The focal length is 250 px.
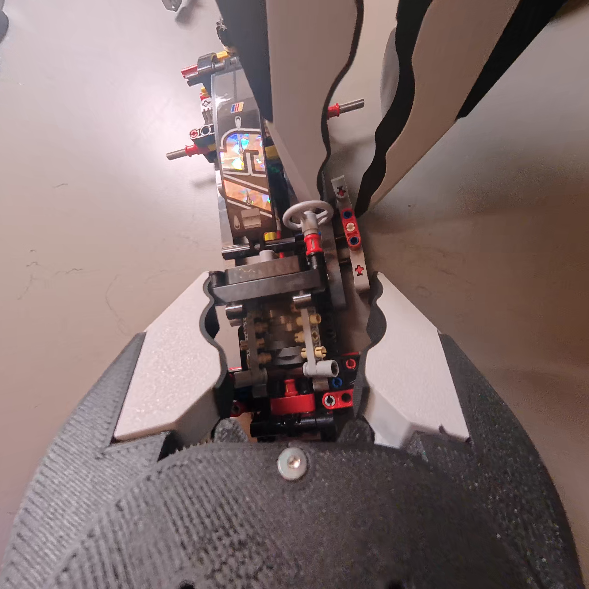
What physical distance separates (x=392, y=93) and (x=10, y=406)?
0.318m

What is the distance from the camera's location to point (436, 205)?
15.2 centimetres

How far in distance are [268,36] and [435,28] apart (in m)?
0.048

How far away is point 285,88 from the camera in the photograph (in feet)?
0.268

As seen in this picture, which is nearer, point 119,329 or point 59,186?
point 119,329

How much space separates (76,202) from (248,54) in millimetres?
211

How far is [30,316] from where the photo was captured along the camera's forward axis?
0.194m

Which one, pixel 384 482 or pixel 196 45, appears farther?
pixel 196 45

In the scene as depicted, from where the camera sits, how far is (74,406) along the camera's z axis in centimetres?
17.6

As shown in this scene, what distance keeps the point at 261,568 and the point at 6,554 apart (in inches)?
10.48

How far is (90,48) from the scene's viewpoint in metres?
0.227

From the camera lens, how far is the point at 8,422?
183 mm

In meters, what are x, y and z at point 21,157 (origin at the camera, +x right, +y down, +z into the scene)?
(-0.246, -0.124, 0.222)

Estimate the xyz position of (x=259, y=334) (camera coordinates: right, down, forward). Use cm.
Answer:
(-1.8, 2.1, 12.8)

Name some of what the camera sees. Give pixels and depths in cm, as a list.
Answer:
- shiny foil sticker [242, 165]: 11.9 cm
- partly built lego car [277, 280]: 10.9 cm
- grey steering wheel [307, 213]: 11.1 cm
- table [95, 191]: 20.2 cm

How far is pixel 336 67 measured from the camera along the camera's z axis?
0.252 ft

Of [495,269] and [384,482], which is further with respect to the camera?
[495,269]

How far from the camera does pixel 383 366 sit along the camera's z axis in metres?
0.076
